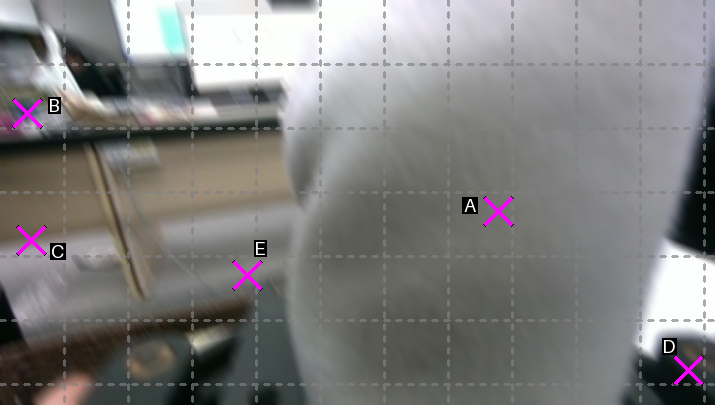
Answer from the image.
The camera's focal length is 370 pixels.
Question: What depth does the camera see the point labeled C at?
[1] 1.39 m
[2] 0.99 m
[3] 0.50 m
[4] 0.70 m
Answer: 1

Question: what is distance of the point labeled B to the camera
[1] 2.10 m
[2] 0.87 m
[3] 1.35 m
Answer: 3

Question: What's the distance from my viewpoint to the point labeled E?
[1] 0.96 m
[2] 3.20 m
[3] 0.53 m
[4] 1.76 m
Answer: 4

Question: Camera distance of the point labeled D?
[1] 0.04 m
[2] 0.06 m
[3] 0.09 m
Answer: 2

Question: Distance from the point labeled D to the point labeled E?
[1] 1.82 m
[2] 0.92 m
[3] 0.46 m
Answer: 1

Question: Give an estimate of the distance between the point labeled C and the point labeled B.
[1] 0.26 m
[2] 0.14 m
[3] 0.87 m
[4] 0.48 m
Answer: 4

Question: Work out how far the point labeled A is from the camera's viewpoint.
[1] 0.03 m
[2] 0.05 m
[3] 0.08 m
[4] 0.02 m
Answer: 2

